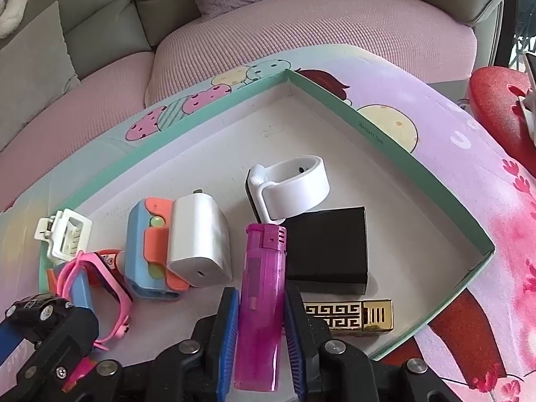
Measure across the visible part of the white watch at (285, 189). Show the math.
True size ≈ 4.4 cm
Edge pixels: (250, 199), (327, 179)
Apparent size = √((327 − 250)² + (199 − 179)²) = 80 px
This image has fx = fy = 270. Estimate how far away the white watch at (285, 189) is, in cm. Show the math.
Depth = focal length × true size / apparent size = 270 × 4.4 / 80 = 14.8 cm
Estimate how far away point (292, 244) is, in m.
0.138
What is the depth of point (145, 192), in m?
0.231
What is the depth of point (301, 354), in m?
0.077
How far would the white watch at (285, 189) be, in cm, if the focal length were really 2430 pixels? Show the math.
Depth = focal length × true size / apparent size = 2430 × 4.4 / 80 = 133.7 cm
